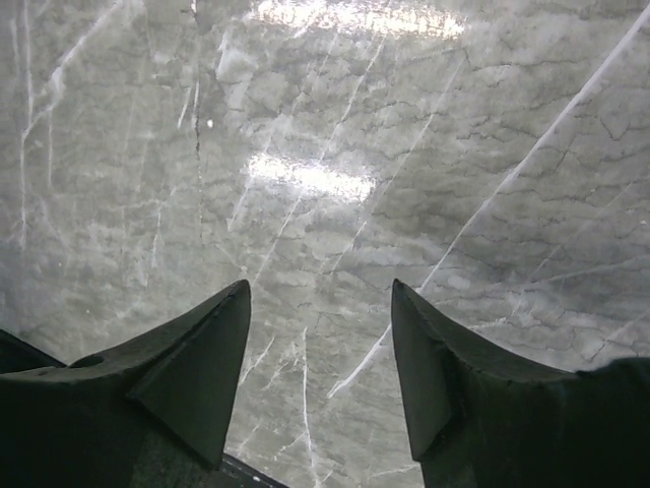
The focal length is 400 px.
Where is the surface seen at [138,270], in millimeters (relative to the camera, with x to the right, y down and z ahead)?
(-139, 21, 283)

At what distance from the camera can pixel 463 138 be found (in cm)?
16.3

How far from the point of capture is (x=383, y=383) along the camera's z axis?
22.5 centimetres

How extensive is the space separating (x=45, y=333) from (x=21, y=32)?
0.876 ft

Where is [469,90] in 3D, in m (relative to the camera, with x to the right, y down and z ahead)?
(0.054, -0.059, 0.156)

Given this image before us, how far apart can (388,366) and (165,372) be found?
16.2cm

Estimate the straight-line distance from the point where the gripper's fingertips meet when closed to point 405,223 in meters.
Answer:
0.060

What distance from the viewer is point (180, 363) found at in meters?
0.084

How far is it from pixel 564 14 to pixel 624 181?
63 mm

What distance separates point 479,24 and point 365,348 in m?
0.162

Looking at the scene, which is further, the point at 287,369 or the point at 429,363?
the point at 287,369

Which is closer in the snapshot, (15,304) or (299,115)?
(299,115)

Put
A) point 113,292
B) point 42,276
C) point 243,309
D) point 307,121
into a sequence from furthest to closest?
1. point 42,276
2. point 113,292
3. point 307,121
4. point 243,309

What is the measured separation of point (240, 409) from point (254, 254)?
0.129 metres

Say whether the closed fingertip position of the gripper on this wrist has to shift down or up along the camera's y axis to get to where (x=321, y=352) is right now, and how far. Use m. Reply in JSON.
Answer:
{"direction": "down", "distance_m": 0.047}

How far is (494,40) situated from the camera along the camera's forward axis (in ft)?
0.483

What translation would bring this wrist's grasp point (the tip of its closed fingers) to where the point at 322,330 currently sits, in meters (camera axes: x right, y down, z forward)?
(-0.001, 0.033, 0.081)

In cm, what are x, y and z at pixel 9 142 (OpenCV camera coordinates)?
(-24.2, -7.4, 29.5)

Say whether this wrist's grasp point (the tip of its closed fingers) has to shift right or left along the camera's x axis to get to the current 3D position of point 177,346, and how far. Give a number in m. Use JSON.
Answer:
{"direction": "left", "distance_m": 0.029}

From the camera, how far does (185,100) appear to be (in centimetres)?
21.5

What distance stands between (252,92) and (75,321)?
10.91 inches

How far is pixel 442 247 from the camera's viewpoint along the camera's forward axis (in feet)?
0.601

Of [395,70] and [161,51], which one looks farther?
[161,51]

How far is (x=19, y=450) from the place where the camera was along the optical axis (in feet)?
0.153

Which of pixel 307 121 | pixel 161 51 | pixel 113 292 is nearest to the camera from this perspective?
pixel 307 121

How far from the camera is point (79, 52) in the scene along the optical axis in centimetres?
23.5

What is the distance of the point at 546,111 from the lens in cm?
14.8
